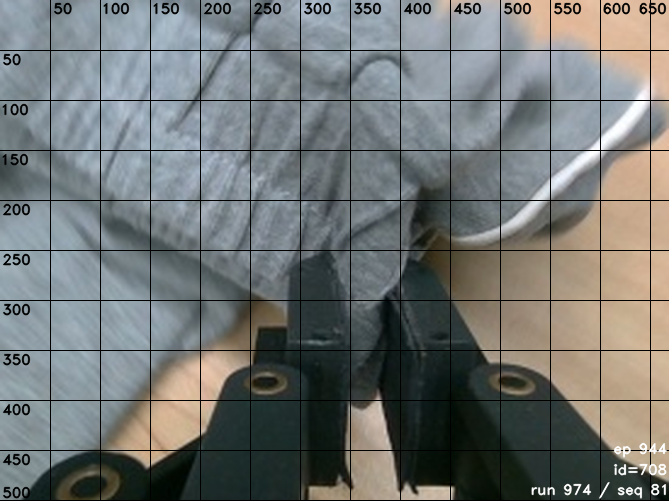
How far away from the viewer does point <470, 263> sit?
Maybe 156 millimeters.
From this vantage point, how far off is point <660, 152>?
The depth is 178 millimeters.
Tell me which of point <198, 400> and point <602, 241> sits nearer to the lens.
Point <198, 400> is nearer the lens.
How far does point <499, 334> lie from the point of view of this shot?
Close to 148 millimeters.
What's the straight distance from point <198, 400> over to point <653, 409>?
Roughly 122 millimeters.
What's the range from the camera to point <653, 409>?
143 millimeters from the camera.
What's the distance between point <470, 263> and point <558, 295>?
Just about 26 millimeters.
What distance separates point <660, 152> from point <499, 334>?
roughly 88 millimeters
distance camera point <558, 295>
About 154 millimeters from the camera.
